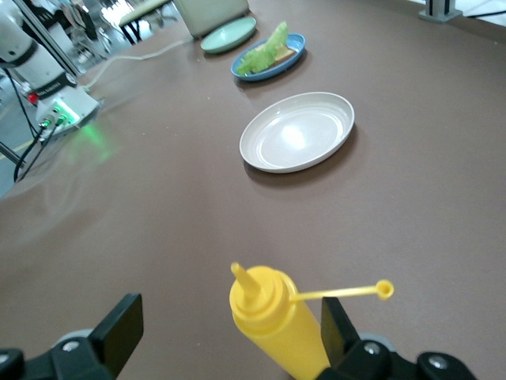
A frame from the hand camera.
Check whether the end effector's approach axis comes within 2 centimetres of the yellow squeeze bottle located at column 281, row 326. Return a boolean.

False

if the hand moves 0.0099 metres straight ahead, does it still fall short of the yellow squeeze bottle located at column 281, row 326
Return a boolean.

True

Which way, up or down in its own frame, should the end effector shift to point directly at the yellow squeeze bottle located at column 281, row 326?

Down

